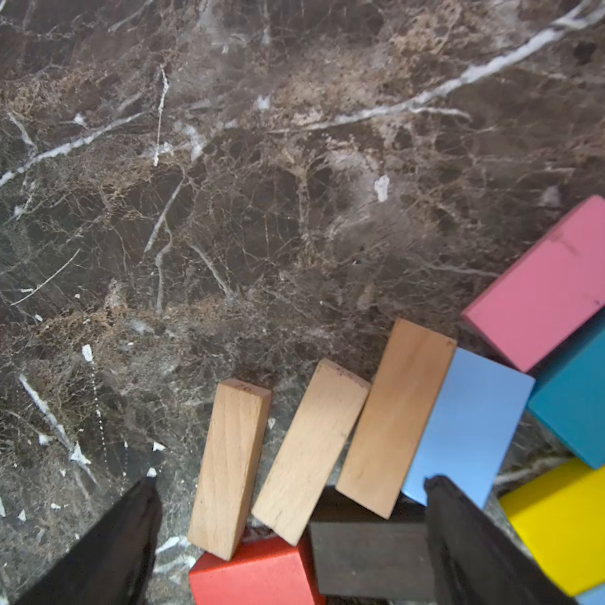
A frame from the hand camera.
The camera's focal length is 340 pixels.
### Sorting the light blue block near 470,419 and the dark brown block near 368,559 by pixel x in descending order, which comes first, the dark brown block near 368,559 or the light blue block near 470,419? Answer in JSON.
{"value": "the light blue block"}

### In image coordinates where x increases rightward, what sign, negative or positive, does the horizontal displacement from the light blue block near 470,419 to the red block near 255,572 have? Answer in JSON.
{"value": "negative"}

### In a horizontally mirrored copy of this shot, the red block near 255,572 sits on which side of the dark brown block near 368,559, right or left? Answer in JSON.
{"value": "right"}

